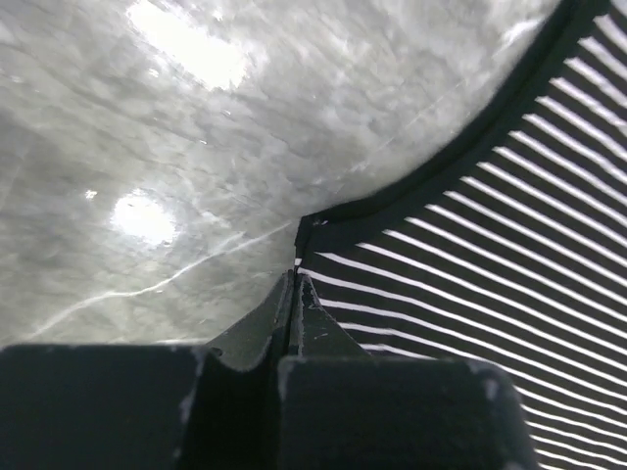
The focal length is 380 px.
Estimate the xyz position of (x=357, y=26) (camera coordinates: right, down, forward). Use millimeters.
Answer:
(19, -87, 158)

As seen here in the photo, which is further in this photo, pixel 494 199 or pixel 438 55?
pixel 494 199

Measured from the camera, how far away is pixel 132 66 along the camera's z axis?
0.149 metres

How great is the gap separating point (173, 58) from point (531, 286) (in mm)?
212

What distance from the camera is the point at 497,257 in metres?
0.203

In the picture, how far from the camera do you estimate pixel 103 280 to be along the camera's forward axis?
0.569ft

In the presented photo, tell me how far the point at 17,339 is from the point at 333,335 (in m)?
0.169

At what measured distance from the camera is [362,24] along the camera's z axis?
0.158m

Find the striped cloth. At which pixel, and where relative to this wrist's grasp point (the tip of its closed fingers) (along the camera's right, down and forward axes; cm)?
[489,263], offset (10.1, -0.4, 5.4)

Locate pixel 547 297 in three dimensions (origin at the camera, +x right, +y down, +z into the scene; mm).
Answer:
(134, 34, 216)

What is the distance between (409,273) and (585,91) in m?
0.120

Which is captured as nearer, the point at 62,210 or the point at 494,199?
the point at 62,210

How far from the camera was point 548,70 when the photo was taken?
174 mm

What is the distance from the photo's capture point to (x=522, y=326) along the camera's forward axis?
0.221 meters

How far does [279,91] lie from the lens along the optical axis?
0.527 feet

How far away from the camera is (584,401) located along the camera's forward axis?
24.9 cm

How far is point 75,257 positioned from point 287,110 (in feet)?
0.372

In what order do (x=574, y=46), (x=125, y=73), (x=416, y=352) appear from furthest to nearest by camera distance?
(x=416, y=352)
(x=574, y=46)
(x=125, y=73)
